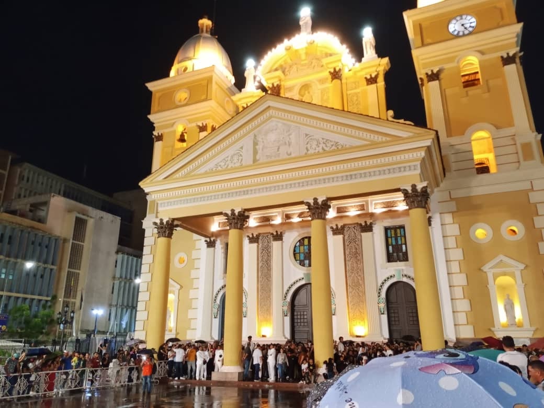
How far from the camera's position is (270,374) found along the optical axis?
15.9 metres

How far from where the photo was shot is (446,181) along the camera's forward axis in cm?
1827

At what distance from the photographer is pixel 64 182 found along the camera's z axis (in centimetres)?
5666

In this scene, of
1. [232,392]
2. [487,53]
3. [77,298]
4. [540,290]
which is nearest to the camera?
[232,392]

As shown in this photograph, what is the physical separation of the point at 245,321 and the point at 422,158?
11067 millimetres

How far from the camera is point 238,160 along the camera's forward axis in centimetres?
1800

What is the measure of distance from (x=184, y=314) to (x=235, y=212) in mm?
7220

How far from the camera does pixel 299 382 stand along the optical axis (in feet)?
48.8

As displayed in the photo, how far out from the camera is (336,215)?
2016cm

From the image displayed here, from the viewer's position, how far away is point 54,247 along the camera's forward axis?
1724 inches

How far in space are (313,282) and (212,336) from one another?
7794 millimetres

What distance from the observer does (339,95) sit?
2230cm

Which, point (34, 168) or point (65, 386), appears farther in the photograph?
point (34, 168)

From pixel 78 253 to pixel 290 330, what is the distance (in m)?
34.0

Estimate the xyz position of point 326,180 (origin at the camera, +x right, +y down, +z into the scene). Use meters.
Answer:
(2.04, -0.88, 16.33)

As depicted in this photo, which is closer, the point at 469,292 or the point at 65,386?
the point at 65,386

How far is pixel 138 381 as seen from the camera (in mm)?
16703

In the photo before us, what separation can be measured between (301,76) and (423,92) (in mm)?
6753

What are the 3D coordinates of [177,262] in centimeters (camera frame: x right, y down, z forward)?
(-494, 308, 2270)

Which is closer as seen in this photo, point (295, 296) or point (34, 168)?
point (295, 296)

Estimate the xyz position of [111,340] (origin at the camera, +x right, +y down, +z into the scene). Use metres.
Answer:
(-11.36, 9.66, 30.62)

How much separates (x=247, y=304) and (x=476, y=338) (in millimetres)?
9877

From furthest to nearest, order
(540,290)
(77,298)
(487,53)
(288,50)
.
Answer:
(77,298) > (288,50) > (487,53) > (540,290)
